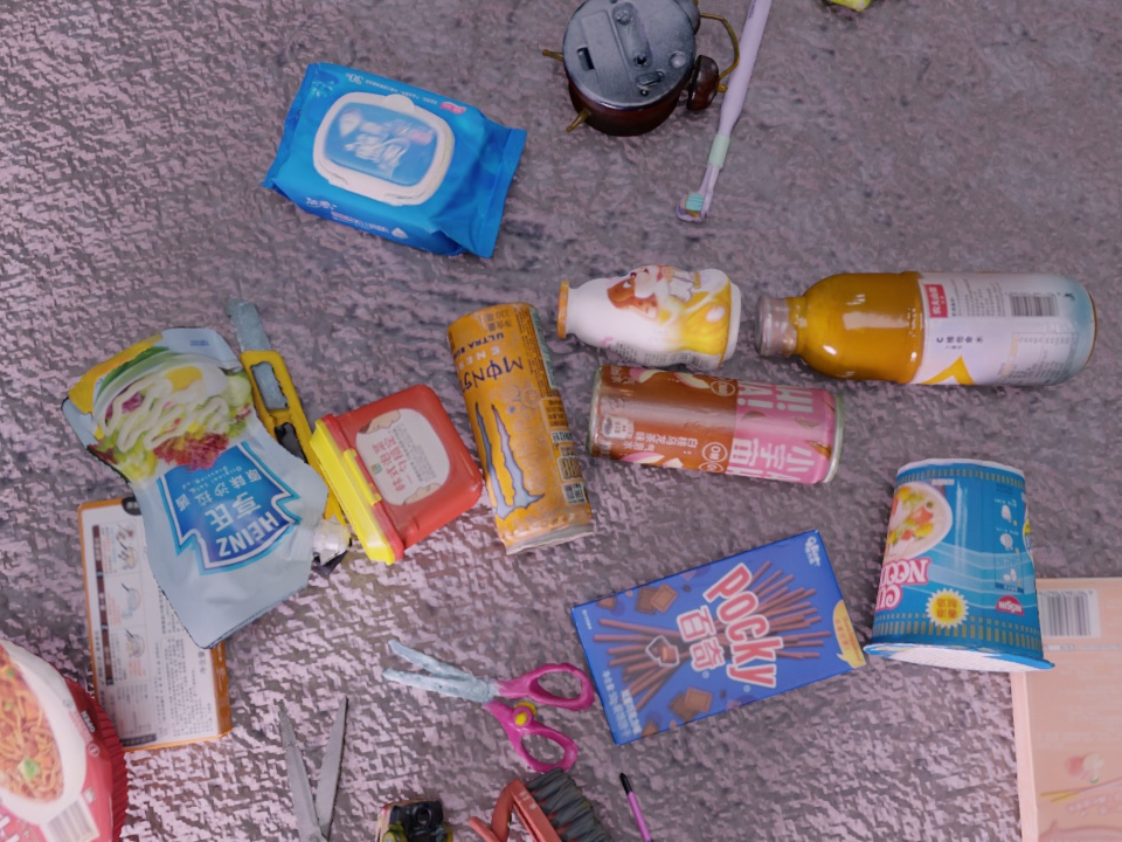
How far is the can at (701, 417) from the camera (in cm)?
64.5
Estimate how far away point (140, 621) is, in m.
0.646
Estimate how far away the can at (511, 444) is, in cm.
65.0
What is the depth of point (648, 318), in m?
0.623
